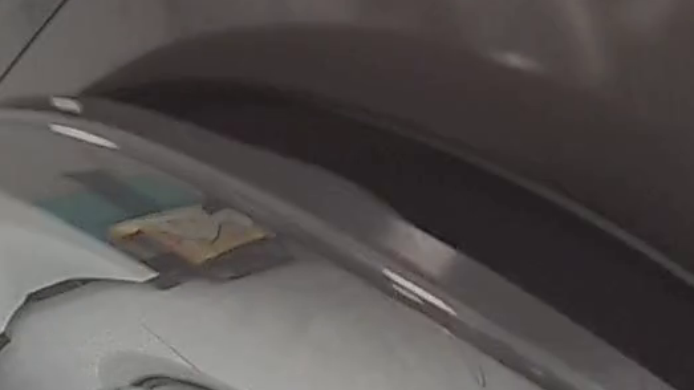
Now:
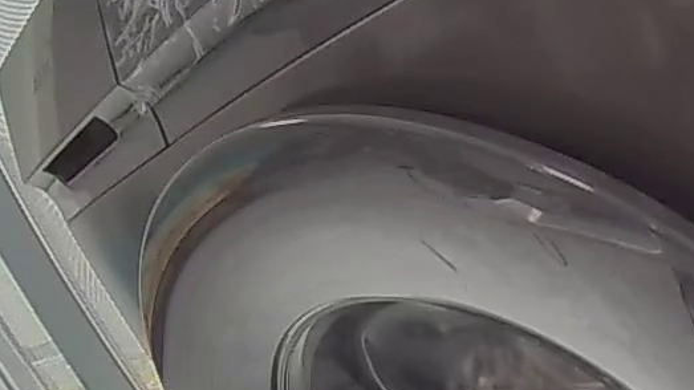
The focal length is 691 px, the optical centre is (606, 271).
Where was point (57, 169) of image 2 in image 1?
out of view
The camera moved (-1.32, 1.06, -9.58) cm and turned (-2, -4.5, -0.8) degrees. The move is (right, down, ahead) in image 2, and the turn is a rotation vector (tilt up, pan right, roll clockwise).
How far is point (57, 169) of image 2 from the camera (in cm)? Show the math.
In image 1: out of view, so can't triangulate
Estimated depth: about 37.4 cm
